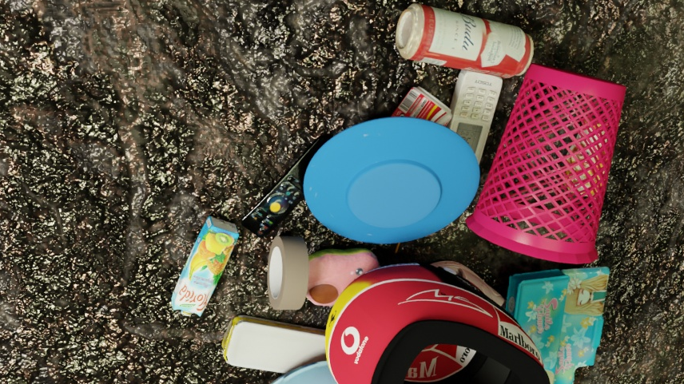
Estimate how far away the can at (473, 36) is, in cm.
91.5
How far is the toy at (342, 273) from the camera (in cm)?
98.6
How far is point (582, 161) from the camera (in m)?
1.025
